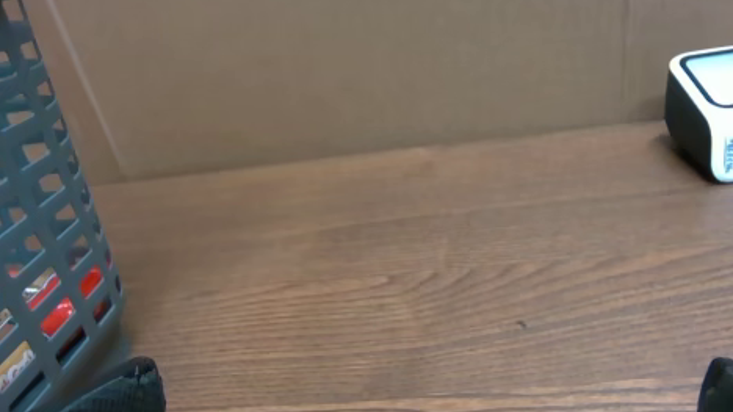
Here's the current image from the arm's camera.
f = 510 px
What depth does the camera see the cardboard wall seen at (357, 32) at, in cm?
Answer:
59.5
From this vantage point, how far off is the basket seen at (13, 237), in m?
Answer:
0.303
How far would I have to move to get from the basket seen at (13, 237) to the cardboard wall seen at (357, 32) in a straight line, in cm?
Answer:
40.9
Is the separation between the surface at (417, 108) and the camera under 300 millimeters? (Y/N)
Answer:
N
